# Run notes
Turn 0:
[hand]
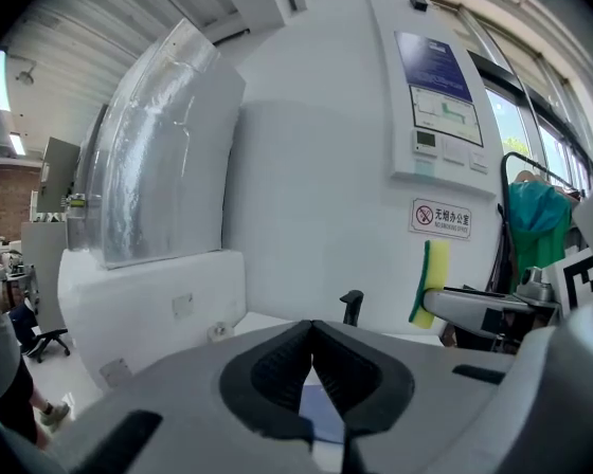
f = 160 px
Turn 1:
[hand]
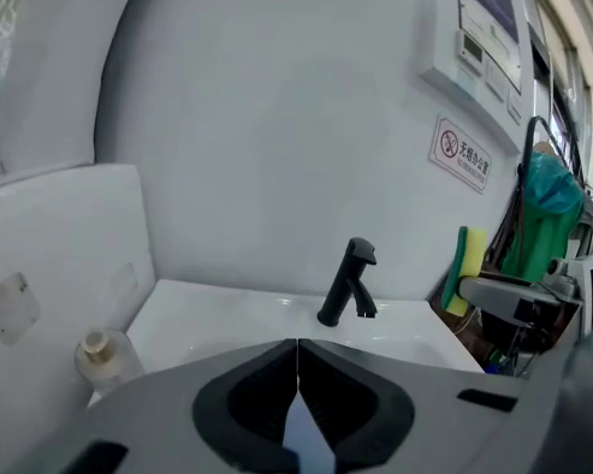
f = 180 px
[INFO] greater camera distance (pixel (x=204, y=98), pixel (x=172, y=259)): Pixel (x=172, y=259).
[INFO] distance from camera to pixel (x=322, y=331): 321 mm.
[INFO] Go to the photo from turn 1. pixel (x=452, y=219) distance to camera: 407 mm.
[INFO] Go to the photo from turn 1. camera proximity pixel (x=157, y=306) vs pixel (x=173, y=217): Pixel (x=157, y=306).
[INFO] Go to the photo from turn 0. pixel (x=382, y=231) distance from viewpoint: 481 mm.
